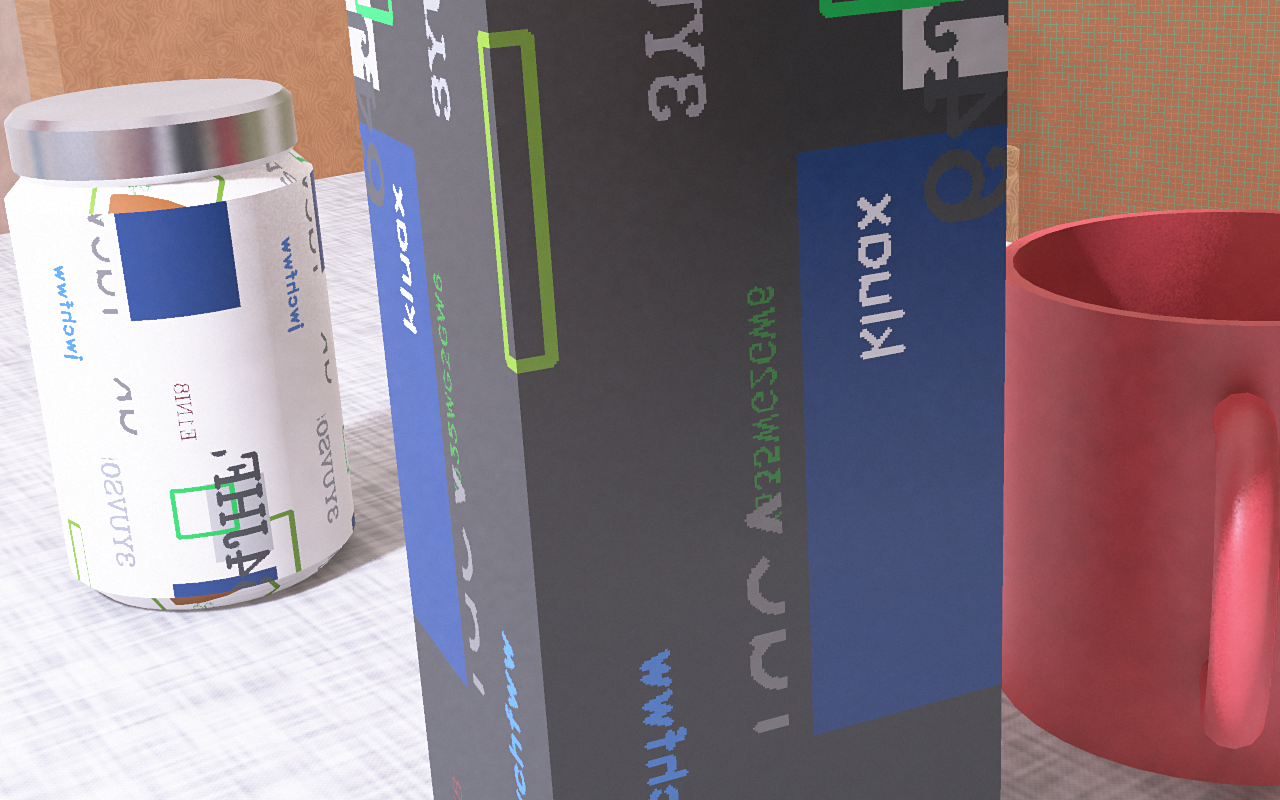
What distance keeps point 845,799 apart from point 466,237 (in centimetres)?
10.0

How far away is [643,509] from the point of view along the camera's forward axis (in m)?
0.23

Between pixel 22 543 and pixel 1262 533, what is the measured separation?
0.33m

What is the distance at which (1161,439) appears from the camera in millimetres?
302

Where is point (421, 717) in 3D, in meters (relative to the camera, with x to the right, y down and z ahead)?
(-0.046, 0.067, 0.359)

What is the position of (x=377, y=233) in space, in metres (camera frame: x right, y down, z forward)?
(-0.041, -0.026, 0.268)

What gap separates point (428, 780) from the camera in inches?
13.20

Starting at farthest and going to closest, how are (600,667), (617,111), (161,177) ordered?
1. (161,177)
2. (600,667)
3. (617,111)

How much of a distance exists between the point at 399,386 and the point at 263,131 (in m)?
0.14

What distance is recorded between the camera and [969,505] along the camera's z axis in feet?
0.81

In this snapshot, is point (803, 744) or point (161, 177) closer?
point (803, 744)

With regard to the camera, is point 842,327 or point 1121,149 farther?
point 1121,149

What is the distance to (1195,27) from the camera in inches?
117.40

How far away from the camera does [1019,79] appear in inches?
126.98

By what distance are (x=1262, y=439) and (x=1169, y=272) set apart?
107 millimetres

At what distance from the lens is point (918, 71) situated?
8.79 inches

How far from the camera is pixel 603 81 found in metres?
0.21
